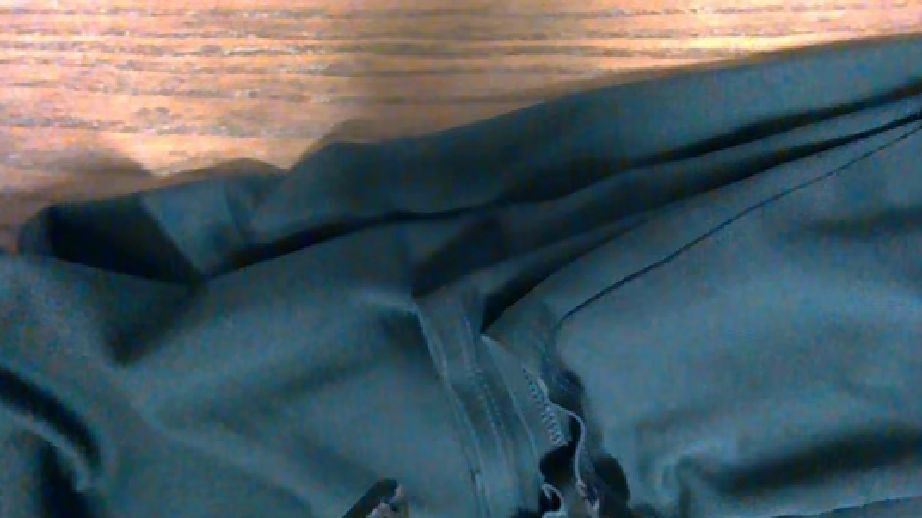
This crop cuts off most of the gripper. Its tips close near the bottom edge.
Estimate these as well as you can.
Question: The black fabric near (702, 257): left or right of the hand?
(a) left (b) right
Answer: (b) right

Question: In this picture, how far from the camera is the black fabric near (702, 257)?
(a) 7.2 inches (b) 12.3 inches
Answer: (a) 7.2 inches

